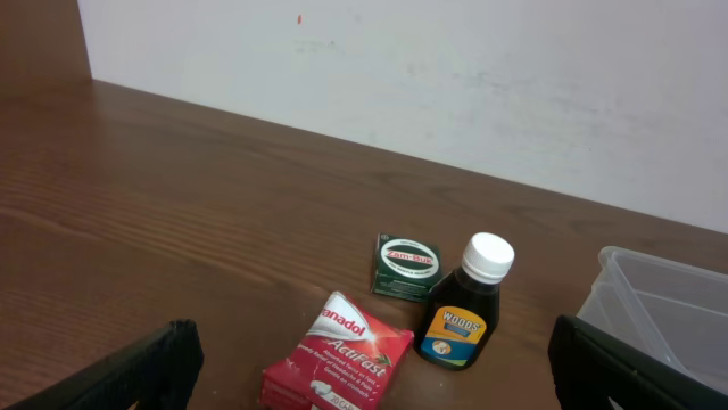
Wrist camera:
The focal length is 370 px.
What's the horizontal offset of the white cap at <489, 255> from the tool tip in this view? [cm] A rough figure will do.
right: 8
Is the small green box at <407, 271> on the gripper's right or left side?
right
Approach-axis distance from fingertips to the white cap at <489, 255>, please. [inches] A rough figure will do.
5
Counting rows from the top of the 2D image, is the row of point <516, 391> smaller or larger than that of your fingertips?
larger
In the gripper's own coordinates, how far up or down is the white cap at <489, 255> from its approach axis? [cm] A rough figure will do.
down: 6
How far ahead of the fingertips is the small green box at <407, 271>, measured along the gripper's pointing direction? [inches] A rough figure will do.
8
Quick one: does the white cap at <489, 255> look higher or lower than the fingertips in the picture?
higher
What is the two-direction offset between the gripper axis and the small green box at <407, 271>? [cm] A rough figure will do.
right: 4 / down: 13
